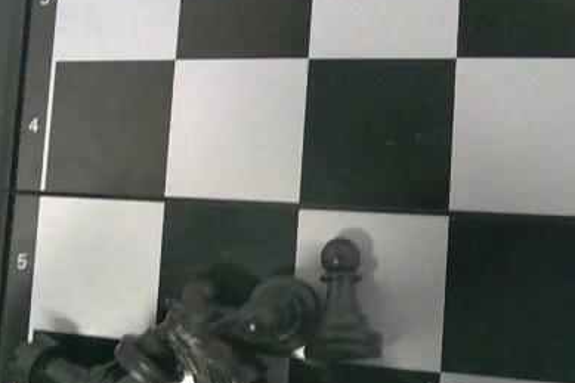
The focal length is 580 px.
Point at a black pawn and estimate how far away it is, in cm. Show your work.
Position in the image: (345, 337)
Edge pixels: (341, 362), (358, 255)
Span in the image = sqrt((358 - 341)**2 + (362 - 255)**2) = 108 px
Real span ~ 2.1 cm
Depth = focal length * real span / span in the image = 580 * 2.1 / 108 = 11.3 cm
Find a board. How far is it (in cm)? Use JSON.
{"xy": [501, 79], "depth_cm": 11.8}
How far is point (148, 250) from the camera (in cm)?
13.1
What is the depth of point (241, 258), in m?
0.127
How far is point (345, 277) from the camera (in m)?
0.116
